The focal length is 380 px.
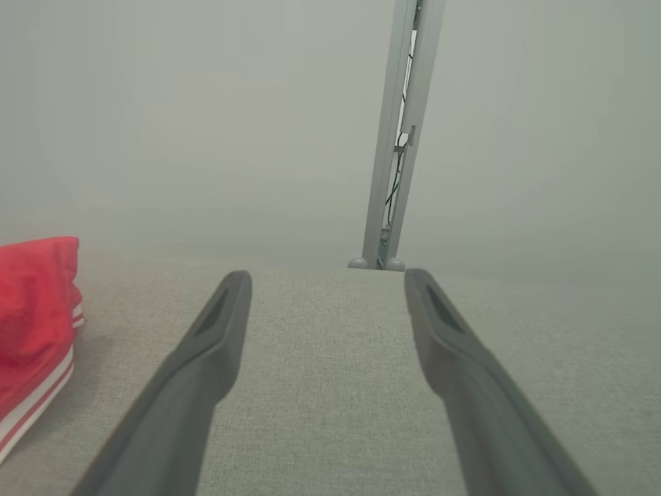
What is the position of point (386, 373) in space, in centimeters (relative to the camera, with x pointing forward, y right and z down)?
(28.9, 4.3, 9.5)

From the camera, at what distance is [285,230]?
2.371 feet

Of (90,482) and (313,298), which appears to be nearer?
(90,482)

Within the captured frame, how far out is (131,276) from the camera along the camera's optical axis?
0.396 meters

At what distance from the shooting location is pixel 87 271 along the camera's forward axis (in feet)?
1.311

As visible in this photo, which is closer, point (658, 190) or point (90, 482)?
point (90, 482)

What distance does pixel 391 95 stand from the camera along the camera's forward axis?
2.029 ft

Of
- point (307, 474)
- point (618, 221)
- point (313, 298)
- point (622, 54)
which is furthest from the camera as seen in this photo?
point (618, 221)

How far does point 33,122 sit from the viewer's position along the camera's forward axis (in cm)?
64.3

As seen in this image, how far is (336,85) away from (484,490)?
24.64 inches

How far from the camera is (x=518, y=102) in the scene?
24.44 inches

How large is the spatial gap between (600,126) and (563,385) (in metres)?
0.532

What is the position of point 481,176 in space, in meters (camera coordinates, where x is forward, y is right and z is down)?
(0.676, 0.266, -0.126)

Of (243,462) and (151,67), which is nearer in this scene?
(243,462)

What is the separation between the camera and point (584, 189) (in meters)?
0.677

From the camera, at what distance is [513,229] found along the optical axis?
71.7 cm

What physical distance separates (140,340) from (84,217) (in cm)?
53.7

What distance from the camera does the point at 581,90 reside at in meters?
0.607

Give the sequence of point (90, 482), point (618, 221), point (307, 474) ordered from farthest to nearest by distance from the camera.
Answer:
point (618, 221) → point (307, 474) → point (90, 482)

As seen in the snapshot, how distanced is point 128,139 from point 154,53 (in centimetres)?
14.9

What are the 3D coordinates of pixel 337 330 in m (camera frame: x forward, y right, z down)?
(0.335, 0.006, 0.072)

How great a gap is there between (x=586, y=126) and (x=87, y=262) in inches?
29.91

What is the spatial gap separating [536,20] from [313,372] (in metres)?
0.613
